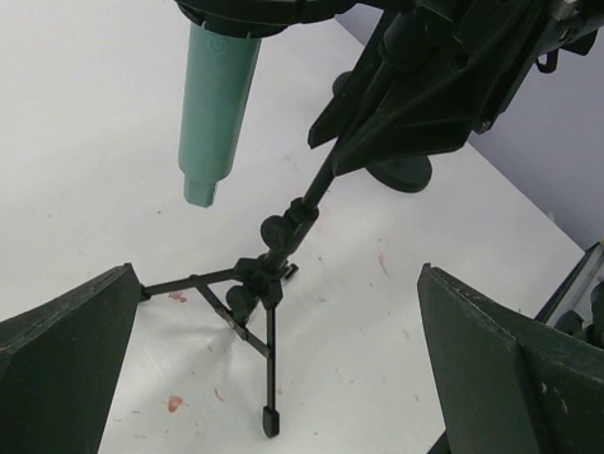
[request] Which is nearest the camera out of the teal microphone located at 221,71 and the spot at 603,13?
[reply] the teal microphone located at 221,71
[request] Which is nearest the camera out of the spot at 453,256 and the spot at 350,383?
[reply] the spot at 350,383
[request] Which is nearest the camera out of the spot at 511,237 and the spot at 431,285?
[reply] the spot at 431,285
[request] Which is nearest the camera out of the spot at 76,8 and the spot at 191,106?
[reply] the spot at 191,106
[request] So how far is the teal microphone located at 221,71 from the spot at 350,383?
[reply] approx. 12.3 inches
